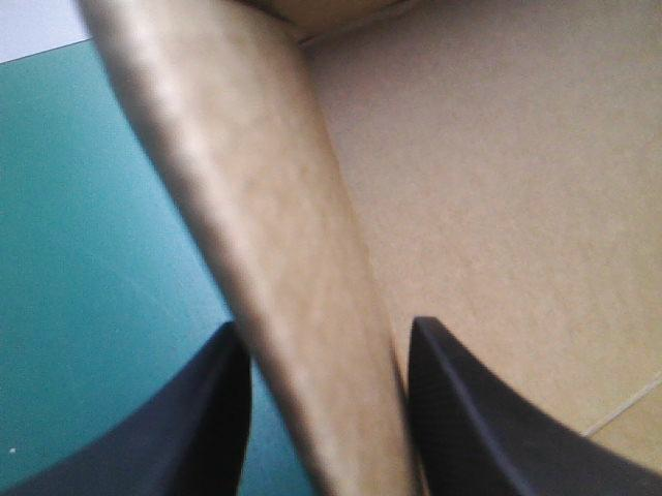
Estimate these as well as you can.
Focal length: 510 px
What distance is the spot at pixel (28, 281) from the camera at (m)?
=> I'd say 0.405 meters.
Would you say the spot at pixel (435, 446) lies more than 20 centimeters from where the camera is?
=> No
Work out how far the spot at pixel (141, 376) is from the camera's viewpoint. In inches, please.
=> It's roughly 15.0 inches from the lens.
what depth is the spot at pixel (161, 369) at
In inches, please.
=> It's about 15.1 inches away.
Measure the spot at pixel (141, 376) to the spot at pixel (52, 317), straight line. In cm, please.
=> Roughly 8.5 centimeters.
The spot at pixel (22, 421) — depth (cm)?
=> About 36.7 centimeters.
